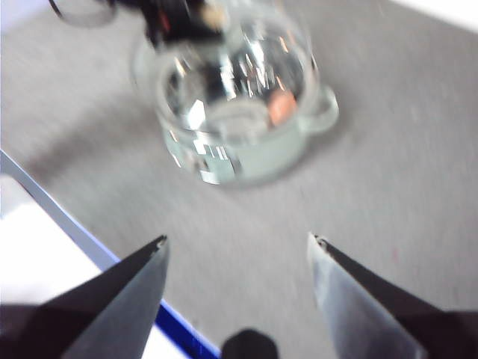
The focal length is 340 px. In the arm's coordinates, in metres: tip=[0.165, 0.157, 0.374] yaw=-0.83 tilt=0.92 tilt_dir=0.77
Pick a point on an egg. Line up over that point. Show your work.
Egg: pixel (281, 108)
Going straight down, the gripper lands at: (250, 333)
Error right in the image ~ 0.049 m
Error up in the image ~ 0.322 m
Image right, in the arm's axes = (cos(yaw), sin(yaw)) = (cos(-0.83), sin(-0.83)) = (0.675, -0.738)
Image up, in the arm's axes = (-sin(yaw), cos(yaw)) = (0.738, 0.675)
Move = error right * image right + error up * image up = 0.049 * (0.675, -0.738) + 0.322 * (0.738, 0.675) = (0.271, 0.181) m
Goal = tip + move = (0.165, 0.157) + (0.271, 0.181) = (0.436, 0.338) m
Length of the move = sqrt(0.271**2 + 0.181**2) = 0.326 m
Already lined up (within 0.02 m)? 0.326 >= 0.02, so no
